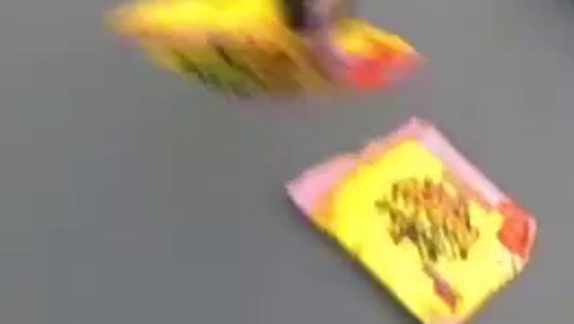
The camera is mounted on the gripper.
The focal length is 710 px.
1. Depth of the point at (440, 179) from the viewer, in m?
0.277m.
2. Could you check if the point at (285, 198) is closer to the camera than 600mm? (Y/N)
Y
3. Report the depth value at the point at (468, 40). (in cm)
The depth is 35.7cm.
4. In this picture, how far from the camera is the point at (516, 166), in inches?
I'd say 11.8in.
